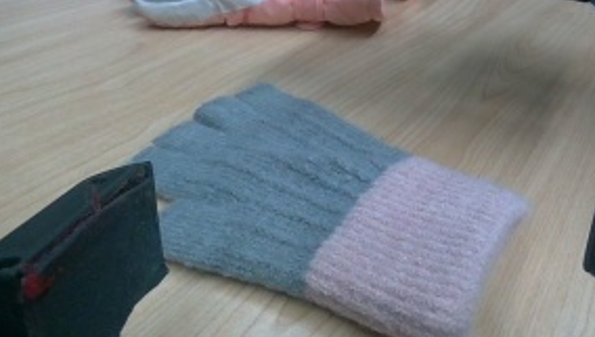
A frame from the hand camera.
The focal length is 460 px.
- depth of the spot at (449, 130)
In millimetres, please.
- It's 235 mm away.
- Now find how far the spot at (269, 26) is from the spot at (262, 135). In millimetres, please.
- Approximately 167 mm.
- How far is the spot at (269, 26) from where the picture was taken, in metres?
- About 0.354 m.
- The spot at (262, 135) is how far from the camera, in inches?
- Close to 8.5 in.
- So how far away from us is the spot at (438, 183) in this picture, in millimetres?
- About 171 mm from the camera.
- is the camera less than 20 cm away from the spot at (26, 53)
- no
